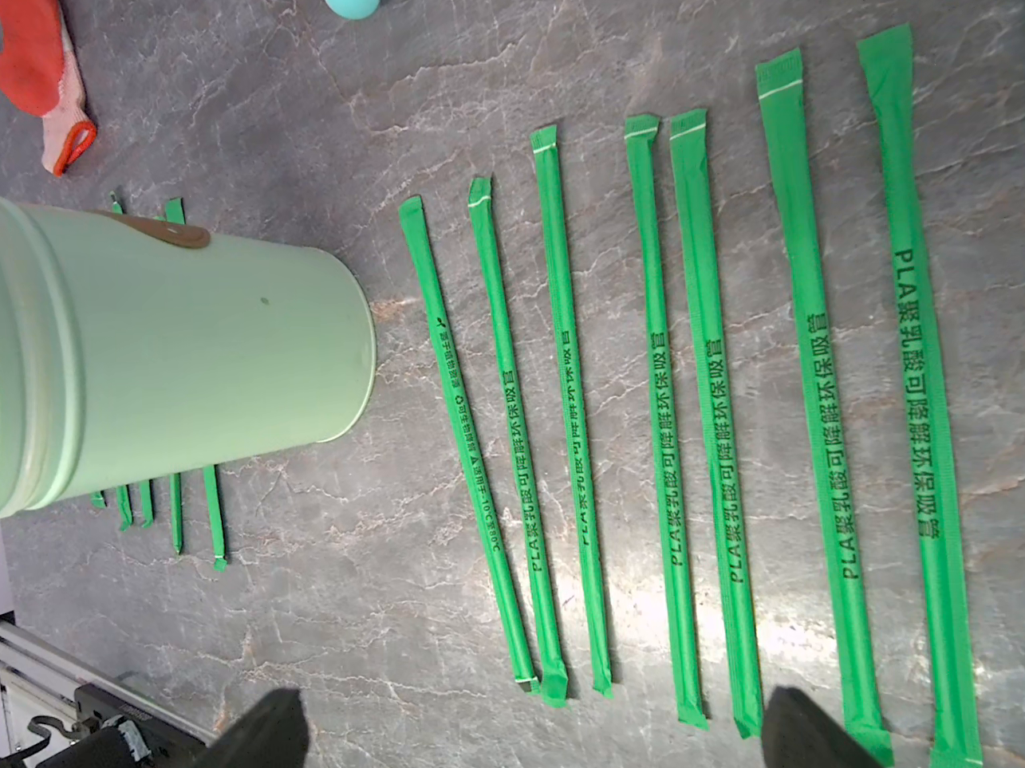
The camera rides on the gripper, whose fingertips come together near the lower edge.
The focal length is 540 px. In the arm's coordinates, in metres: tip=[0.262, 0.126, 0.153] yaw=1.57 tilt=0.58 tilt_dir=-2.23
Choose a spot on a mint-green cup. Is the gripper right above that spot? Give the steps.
Mint-green cup: at (96, 360)
Spot straight below the gripper: (692, 511)
Error right in the picture: about -0.172 m
Error up in the picture: about 0.058 m
Picture right, in the arm's axes = (cos(yaw), sin(yaw)) = (cos(1.57), sin(1.57)) = (0.001, 1.000)
Picture up, in the arm's axes = (-sin(yaw), cos(yaw)) = (-1.000, 0.001)
Move = error right * picture right + error up * picture up = -0.172 * (0.001, 1.000) + 0.058 * (-1.000, 0.001) = (-0.058, -0.172) m
New position = tip + move = (0.262, 0.126) + (-0.058, -0.172) = (0.204, -0.046) m
Length of the move = sqrt((-0.058)^2 + (-0.172)^2) = 0.182 m
Lined up (within 0.02 m)? 0.182 >= 0.02, so no
